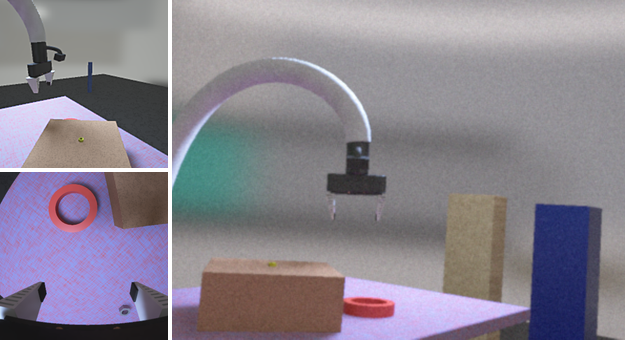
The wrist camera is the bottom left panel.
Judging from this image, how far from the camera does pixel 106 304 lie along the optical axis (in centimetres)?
35.4

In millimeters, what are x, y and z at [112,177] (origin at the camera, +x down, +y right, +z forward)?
(-133, 48, 179)

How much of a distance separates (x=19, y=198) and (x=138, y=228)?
31.5 cm

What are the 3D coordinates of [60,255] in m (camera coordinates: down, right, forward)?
(-0.002, -0.062, 0.316)

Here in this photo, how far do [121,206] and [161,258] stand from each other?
0.687 feet

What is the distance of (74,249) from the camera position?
0.309 m

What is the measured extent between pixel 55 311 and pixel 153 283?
31.8 centimetres

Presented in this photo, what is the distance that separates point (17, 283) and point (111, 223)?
32.9 cm

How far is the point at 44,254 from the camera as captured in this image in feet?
1.045

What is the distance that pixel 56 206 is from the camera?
0.266 m

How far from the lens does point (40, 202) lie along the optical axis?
278 mm

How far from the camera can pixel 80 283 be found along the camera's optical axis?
1.107 feet

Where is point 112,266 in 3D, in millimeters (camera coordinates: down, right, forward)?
(26, 72, 315)

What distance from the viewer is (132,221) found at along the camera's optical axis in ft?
0.623

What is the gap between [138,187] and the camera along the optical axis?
0.171 metres

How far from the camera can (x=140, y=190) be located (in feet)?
0.565
